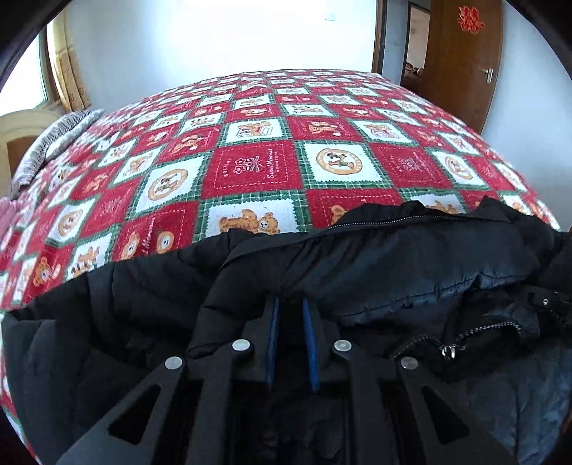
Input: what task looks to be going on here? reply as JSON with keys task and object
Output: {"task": "handling or folding a garment", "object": "black jacket"}
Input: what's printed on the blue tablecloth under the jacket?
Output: The cloth is red, white and green, not blue; it has gingerbread-style prints.
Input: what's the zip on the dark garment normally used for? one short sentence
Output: It opens and closes a part of the garment, such as a pocket.
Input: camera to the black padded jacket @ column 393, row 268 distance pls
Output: Depth: 11.0 cm.
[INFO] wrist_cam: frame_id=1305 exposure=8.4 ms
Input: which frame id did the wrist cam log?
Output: frame 1305
